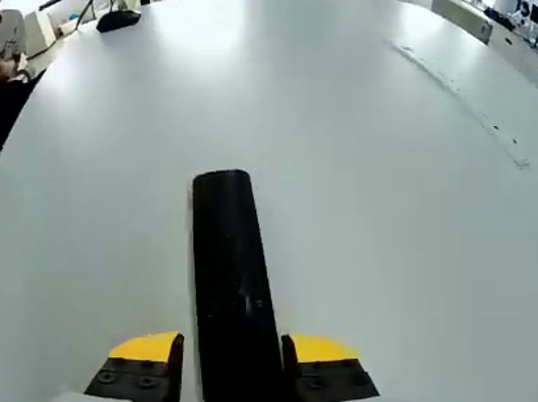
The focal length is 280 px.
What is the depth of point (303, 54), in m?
0.306
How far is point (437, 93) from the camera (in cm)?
25.4
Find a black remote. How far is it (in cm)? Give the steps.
Location: (233, 308)
Edge pixels: (196, 309), (270, 302)
Span in pixels = √((270 − 196)² + (309 − 302)²) = 74 px
Physical span ≈ 3.2 cm
Depth = focal length × physical span / span in pixels = 280 × 3.2 / 74 = 12.1 cm
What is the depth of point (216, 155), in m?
0.206
